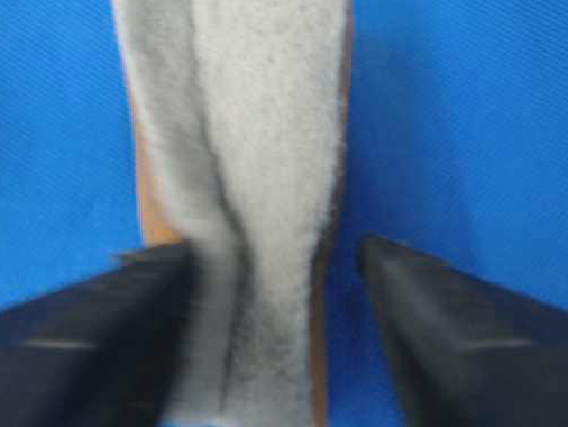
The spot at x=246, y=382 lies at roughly 0.16 m from the camera.
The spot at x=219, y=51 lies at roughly 0.16 m from the camera.
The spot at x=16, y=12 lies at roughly 0.18 m from the camera.
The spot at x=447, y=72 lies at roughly 0.17 m from the camera.
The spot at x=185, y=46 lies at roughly 0.16 m from the camera.
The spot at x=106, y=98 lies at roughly 0.17 m from the camera.
